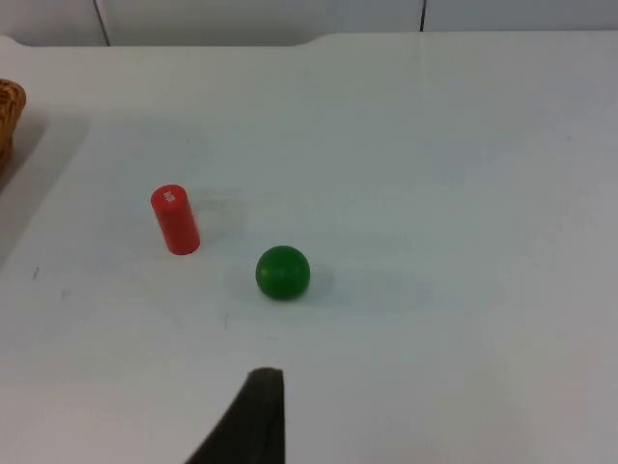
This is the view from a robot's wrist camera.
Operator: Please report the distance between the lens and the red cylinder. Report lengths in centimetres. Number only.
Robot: 46.8
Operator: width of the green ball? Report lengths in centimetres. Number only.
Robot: 4.2
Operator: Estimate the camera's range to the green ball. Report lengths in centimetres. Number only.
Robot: 45.2
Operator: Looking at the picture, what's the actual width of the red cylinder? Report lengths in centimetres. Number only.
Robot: 2.8
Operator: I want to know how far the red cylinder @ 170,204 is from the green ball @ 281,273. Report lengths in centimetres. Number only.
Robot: 10.5
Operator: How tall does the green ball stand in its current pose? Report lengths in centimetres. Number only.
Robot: 3.6
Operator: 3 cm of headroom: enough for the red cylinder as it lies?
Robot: Nope.
